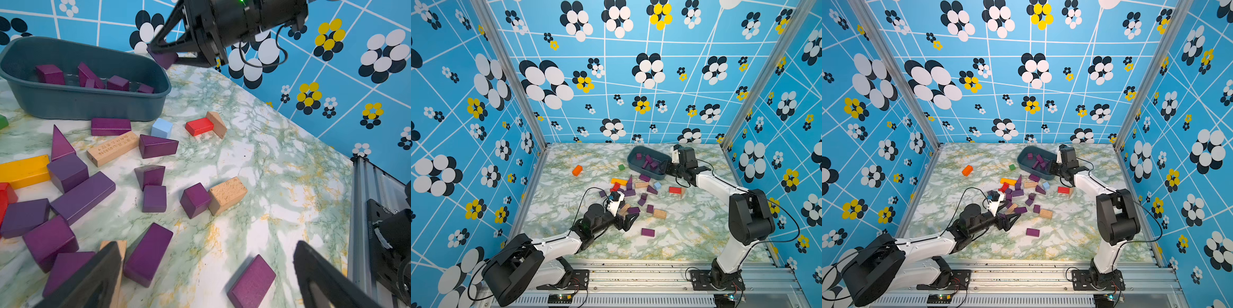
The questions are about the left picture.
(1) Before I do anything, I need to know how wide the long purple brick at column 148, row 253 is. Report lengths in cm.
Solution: 2.9 centimeters
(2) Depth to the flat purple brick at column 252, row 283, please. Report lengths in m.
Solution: 0.203 meters
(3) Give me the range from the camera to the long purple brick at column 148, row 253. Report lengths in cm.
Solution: 18.8 centimeters
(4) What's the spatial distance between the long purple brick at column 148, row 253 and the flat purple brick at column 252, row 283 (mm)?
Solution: 121 millimeters
